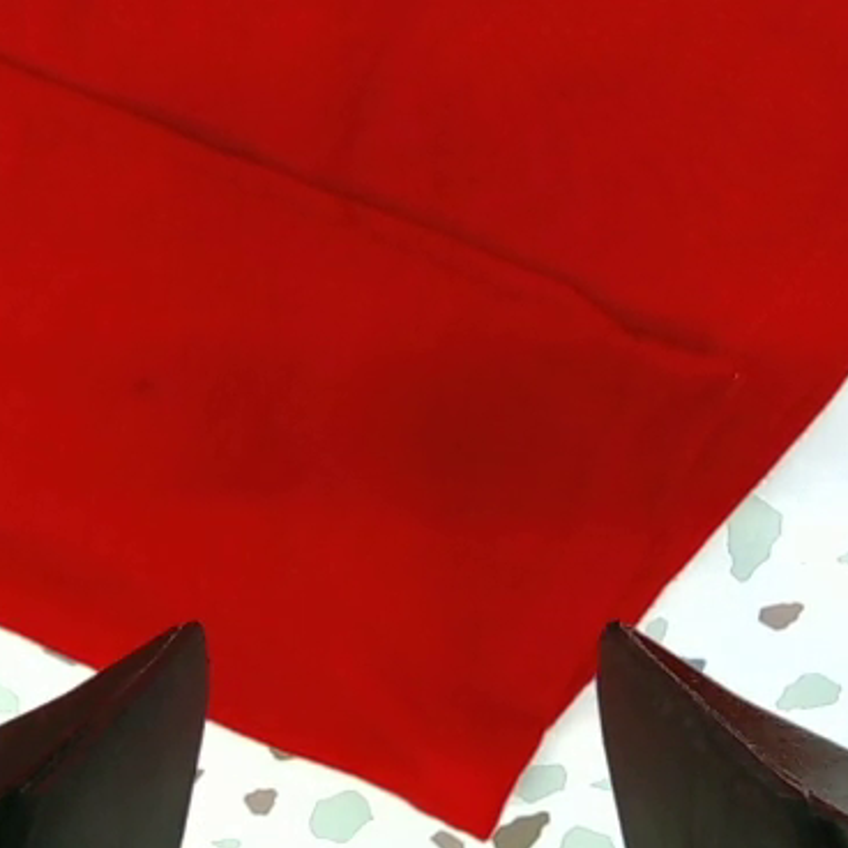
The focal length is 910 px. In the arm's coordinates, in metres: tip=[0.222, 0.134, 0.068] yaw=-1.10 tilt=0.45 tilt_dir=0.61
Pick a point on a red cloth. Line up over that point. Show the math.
Red cloth: at (351, 319)
Going straight down, the gripper lands at: (419, 509)
Offset right in the picture ~ -0.014 m
Offset up in the picture ~ 0.043 m
Picture right, in the arm's axes = (cos(yaw), sin(yaw)) = (cos(-1.10), sin(-1.10)) = (0.454, -0.891)
Picture up, in the arm's axes = (-sin(yaw), cos(yaw)) = (0.891, 0.454)
Move = offset right * picture right + offset up * picture up = -0.014 * (0.454, -0.891) + 0.043 * (0.891, 0.454) = (0.032, 0.032) m
Goal = tip + move = (0.222, 0.134) + (0.032, 0.032) = (0.254, 0.166) m
Length of the move = sqrt(0.032**2 + 0.032**2) = 0.045 m
Lined up before the move (within 0.02 m)? 0.045 >= 0.02, so no
